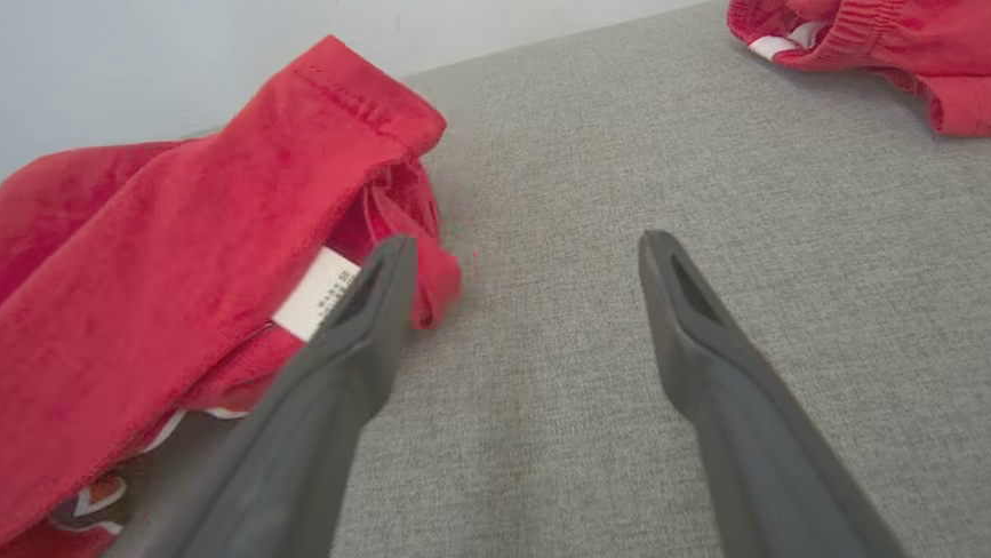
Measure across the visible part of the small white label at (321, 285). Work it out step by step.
Real size ≈ 2.6 cm
Endpoints: (288, 331), (342, 257)
Size in pixels = sqrt((342 - 288)^2 + (331 - 257)^2) = 92 px
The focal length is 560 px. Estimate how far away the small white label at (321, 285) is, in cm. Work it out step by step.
Distance from the camera = focal length * real size / size in pixels = 560 * 2.6 / 92 = 15.8 cm
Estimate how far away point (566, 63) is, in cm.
34.5
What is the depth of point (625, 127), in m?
0.261
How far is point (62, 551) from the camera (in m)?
0.151
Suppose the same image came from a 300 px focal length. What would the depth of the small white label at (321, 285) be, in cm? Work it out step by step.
Distance from the camera = focal length * real size / size in pixels = 300 * 2.6 / 92 = 8.5 cm
